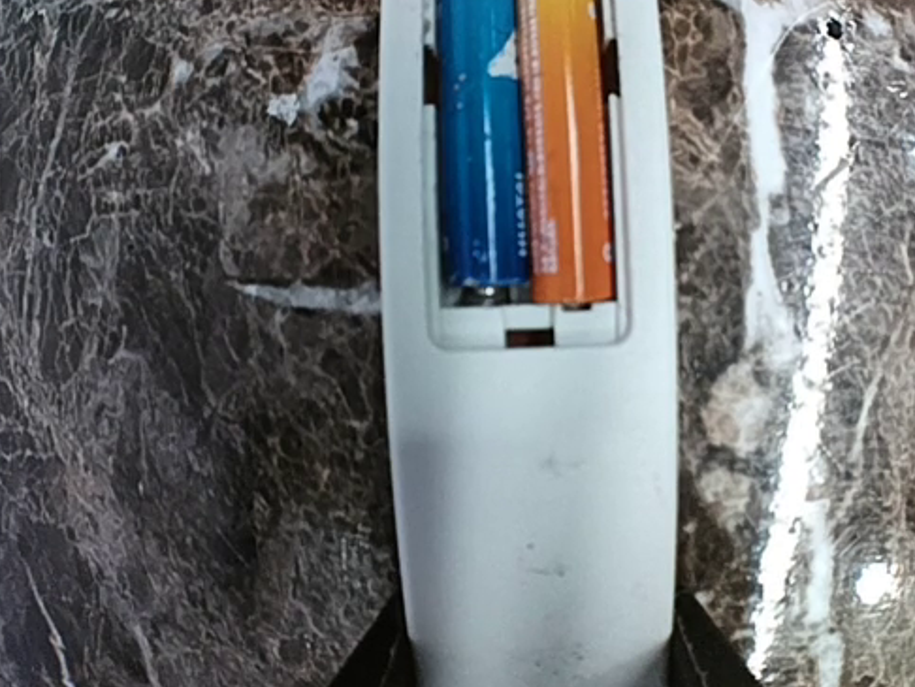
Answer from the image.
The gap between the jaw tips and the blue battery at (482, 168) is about 0.07m.
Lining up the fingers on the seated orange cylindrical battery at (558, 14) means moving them 0.00m to the right and 0.09m up.
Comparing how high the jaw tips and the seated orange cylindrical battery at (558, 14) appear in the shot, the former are lower.
